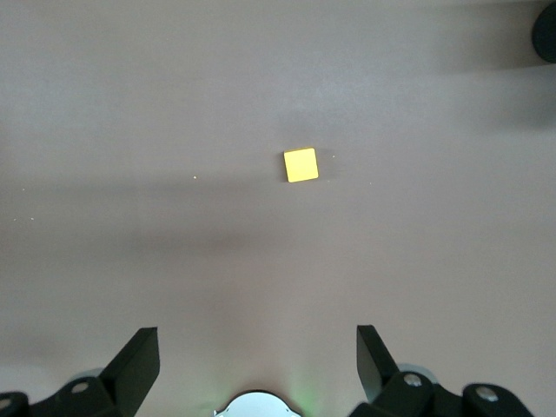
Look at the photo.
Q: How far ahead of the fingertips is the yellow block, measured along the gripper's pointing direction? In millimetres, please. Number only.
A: 399
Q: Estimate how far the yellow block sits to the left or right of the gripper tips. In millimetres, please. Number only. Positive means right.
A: 50
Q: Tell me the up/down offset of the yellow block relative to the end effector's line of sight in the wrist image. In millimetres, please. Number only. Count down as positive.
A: -81
